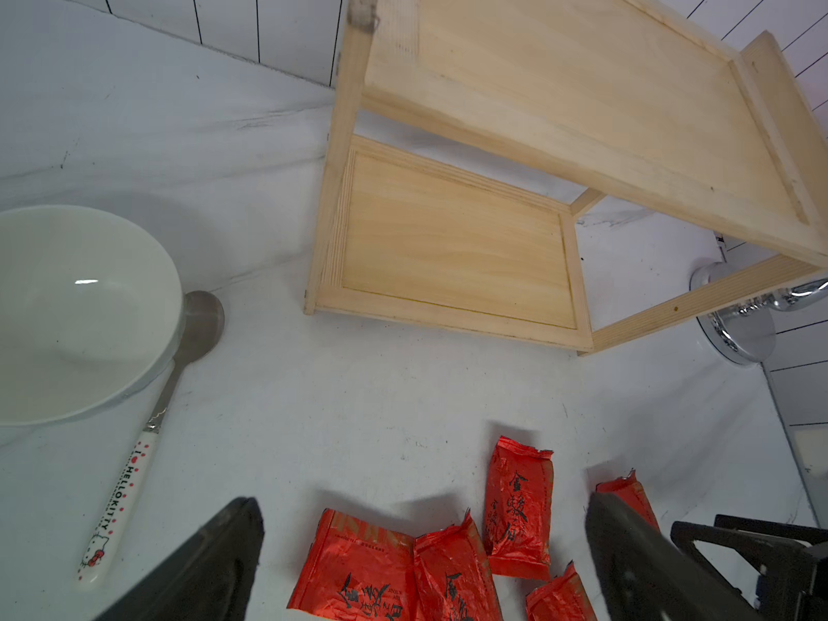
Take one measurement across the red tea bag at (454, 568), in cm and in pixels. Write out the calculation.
Real span ≈ 5.5 cm
Opposite edges: (414, 572), (489, 565)
Span in the image = sqrt((489 - 414)^2 + (572 - 565)^2) = 75 px
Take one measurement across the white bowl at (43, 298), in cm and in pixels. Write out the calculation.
Real span ≈ 11.5 cm
Opposite edges: (41, 206), (41, 421)
Span in the image = 421 - 206 = 215 px
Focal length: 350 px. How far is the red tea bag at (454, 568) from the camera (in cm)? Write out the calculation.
Distance from the camera = focal length * real span / span in the image = 350 * 5.5 / 75 = 25.7 cm
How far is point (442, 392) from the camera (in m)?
0.32
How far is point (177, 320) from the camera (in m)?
0.21
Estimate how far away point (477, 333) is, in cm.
32.8
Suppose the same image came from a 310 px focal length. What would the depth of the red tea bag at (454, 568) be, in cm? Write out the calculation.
Distance from the camera = focal length * real span / span in the image = 310 * 5.5 / 75 = 22.7 cm
